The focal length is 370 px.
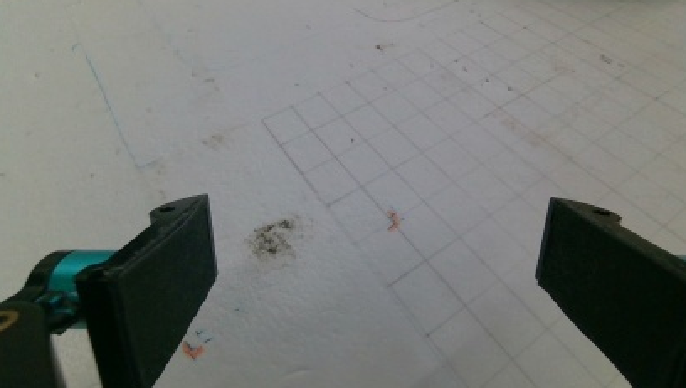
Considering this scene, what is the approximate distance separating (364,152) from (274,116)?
0.06m

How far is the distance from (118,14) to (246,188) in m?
0.22

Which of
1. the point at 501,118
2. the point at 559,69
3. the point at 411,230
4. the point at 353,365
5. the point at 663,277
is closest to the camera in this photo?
the point at 663,277

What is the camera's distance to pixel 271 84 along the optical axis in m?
0.23

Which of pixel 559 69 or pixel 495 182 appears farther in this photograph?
pixel 559 69

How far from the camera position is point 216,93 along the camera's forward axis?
0.736 ft

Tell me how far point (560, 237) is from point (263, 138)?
0.503 feet

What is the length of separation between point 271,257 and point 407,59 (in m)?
0.16

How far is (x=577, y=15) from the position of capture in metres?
0.27

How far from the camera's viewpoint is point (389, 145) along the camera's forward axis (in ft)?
0.64

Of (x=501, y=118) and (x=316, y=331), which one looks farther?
(x=501, y=118)

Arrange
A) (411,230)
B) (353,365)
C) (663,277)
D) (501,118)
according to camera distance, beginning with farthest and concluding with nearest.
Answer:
1. (501,118)
2. (411,230)
3. (353,365)
4. (663,277)

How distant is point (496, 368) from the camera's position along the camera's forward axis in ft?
0.43

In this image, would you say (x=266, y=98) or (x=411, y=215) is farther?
(x=266, y=98)

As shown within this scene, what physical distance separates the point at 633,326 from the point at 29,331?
0.340 ft

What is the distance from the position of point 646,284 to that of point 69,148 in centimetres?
25.0

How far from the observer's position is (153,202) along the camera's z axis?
177 millimetres

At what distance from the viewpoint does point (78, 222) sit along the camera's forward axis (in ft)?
0.56

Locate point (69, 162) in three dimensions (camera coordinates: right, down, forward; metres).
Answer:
(-0.147, -0.017, 0.194)

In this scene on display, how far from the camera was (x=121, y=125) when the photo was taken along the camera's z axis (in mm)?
210

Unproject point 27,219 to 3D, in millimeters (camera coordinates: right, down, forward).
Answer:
(-152, 12, 173)

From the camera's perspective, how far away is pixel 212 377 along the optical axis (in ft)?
0.43

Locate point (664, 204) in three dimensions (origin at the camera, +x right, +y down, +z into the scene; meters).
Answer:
(0.152, 0.005, 0.172)
